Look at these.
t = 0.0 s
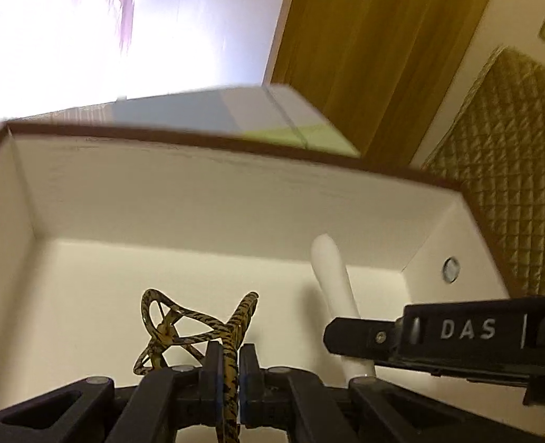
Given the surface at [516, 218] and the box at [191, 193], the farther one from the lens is the surface at [516, 218].
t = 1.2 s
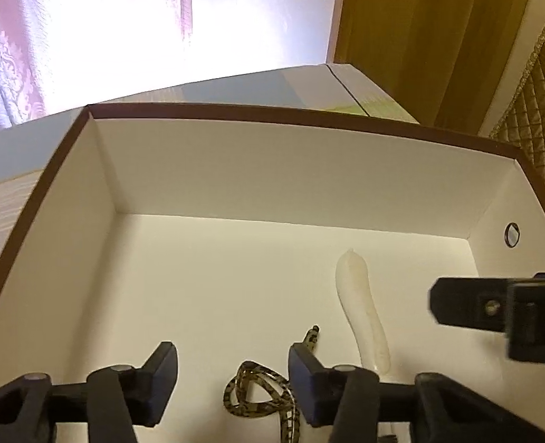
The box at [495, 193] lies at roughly 301 millimeters from the camera.
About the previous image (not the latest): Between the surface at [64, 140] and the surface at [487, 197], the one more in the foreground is the surface at [64, 140].
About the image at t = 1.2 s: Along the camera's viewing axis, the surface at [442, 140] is 272 millimeters out.
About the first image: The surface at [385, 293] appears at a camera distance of 340 millimeters.
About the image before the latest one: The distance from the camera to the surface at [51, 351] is 229 millimeters.
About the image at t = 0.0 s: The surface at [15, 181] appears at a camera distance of 233 millimeters.
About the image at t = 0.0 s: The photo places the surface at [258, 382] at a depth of 100 millimeters.
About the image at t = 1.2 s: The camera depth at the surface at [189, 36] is 1240 millimeters.
